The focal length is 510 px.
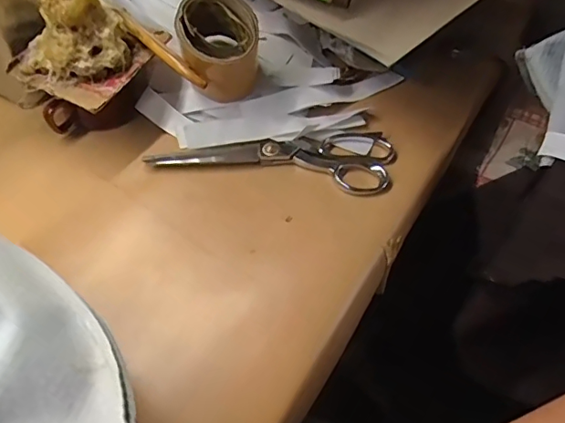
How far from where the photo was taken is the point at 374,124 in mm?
542

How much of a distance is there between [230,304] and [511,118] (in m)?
0.423

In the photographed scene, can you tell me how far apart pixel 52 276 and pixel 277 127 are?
0.894 ft

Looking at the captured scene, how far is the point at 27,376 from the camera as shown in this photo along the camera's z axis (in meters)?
0.284

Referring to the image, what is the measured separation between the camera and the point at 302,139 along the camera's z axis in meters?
0.517

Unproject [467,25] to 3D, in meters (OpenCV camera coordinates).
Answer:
(0.230, -0.232, 0.638)

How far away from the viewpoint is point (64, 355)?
30.2 cm

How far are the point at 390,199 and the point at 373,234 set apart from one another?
0.154 ft

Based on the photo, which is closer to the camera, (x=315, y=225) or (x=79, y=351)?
(x=79, y=351)

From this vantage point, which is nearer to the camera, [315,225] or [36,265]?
[36,265]

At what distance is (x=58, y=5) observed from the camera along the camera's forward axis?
439 millimetres

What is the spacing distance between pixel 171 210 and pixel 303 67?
224 mm

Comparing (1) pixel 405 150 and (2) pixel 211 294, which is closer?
(2) pixel 211 294

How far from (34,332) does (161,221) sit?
18.1cm

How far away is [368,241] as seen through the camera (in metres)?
0.451

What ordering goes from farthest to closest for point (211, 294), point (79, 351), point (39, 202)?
point (39, 202) > point (211, 294) > point (79, 351)

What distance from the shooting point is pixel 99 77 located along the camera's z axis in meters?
0.483

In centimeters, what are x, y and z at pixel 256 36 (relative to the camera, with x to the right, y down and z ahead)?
(-2.6, -17.0, 49.3)

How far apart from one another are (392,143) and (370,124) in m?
0.034

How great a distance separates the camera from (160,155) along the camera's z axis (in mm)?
500

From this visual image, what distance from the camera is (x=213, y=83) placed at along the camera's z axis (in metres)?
0.521

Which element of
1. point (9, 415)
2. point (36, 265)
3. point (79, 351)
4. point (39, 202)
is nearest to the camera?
point (9, 415)

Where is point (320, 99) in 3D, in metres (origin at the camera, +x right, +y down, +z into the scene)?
(0.042, -0.122, 0.555)
